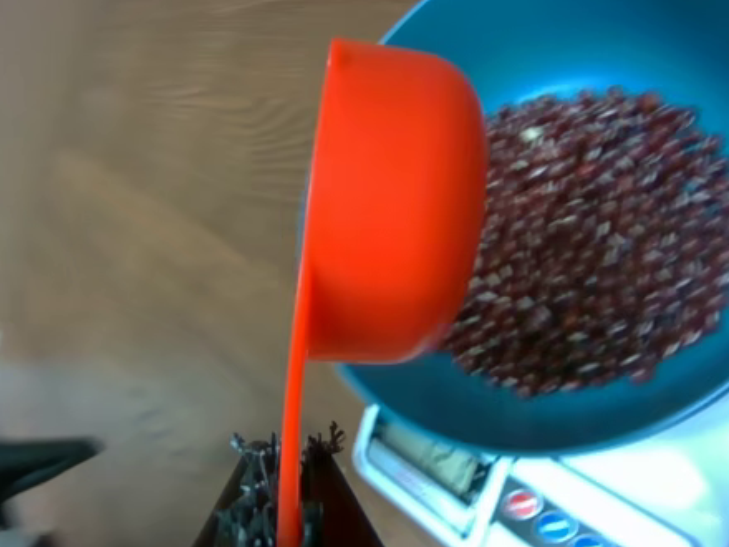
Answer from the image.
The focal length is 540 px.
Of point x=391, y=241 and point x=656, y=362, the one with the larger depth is point x=656, y=362.
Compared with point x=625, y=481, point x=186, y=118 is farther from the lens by 31.8 centimeters.
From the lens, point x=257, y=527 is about 6.2 centimeters away.
